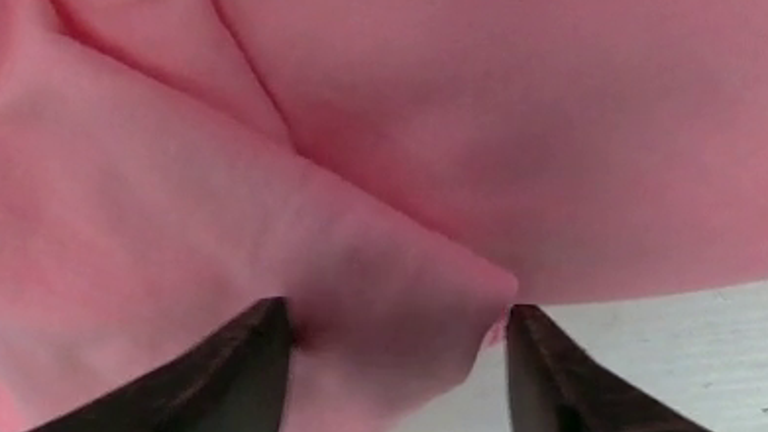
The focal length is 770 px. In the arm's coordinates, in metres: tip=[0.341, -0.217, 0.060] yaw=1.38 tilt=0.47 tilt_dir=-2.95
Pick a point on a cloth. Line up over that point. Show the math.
Cloth: pixel (405, 48)
Where the gripper would land: (395, 320)
Offset right in the picture ≈ -0.001 m
Offset up in the picture ≈ 0.049 m
Picture right, in the arm's axes = (cos(yaw), sin(yaw)) = (cos(1.38), sin(1.38)) = (0.190, 0.982)
Picture up, in the arm's axes = (-sin(yaw), cos(yaw)) = (-0.982, 0.190)
Move = offset right · picture right + offset up · picture up = -0.001 · (0.190, 0.982) + 0.049 · (-0.982, 0.190) = (-0.048, 0.008) m
Target = tip + move = (0.341, -0.217) + (-0.048, 0.008) = (0.293, -0.209) m
Distance to move = √((-0.048)² + 0.008²) = 0.049 m
Lined up already (within 0.02 m)? 0.049 ≥ 0.02, so no
